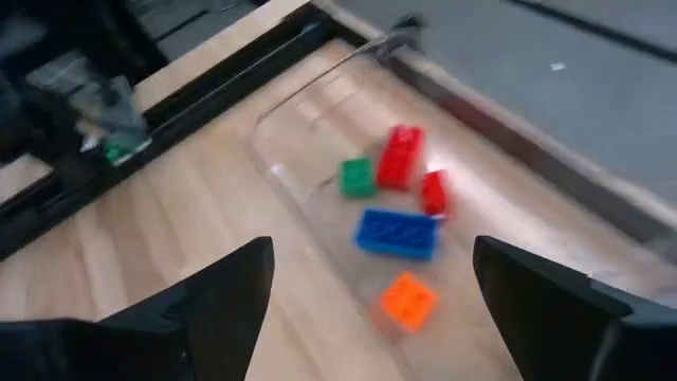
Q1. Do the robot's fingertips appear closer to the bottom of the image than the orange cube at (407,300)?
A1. no

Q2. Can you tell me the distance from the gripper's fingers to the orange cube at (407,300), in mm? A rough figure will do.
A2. 172 mm

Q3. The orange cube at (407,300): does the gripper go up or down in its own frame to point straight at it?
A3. down

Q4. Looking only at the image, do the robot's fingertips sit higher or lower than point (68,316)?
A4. higher

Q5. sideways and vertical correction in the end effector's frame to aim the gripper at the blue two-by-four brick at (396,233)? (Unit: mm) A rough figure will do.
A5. right: 32 mm, then down: 78 mm

